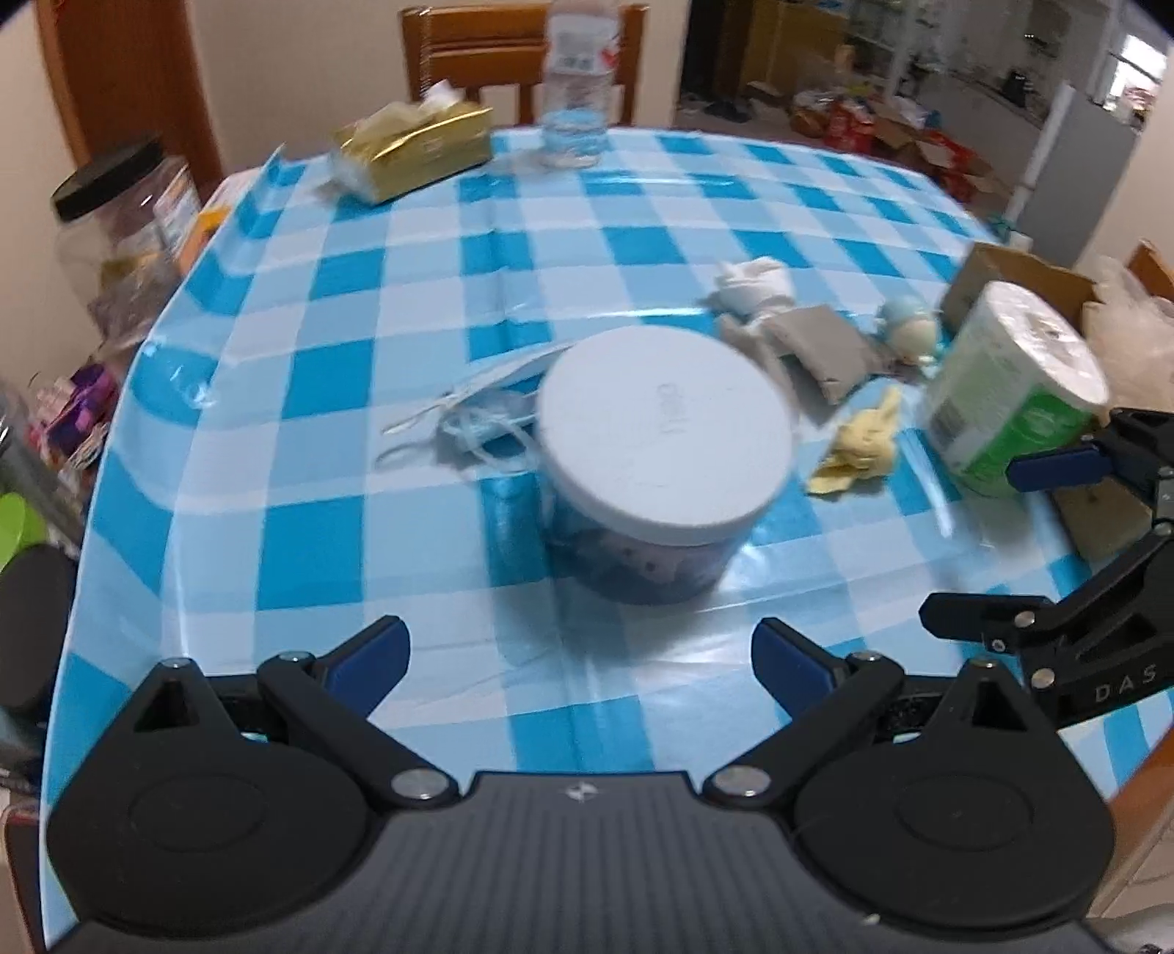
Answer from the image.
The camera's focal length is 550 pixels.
Quick check: width of the white-lidded jar, in millimetres? Reply in plain English. Answer: The true width of the white-lidded jar is 91 millimeters.
What distance is the white-lidded jar from the camera at, in millimetres? Reply in plain English. Answer: The white-lidded jar has a depth from the camera of 183 millimeters.
